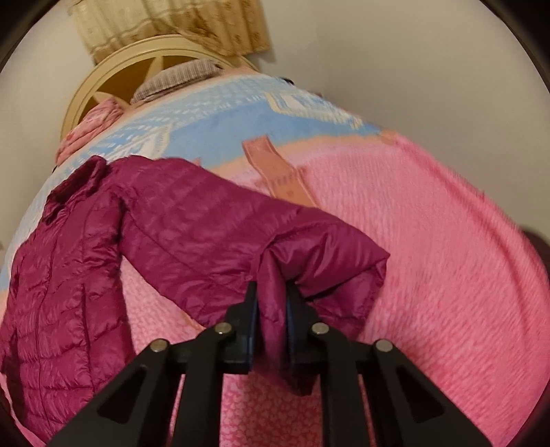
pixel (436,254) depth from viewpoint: 6.8in
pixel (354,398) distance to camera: 1.7in
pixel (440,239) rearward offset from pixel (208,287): 1.2in
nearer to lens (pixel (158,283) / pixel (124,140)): pixel (158,283)
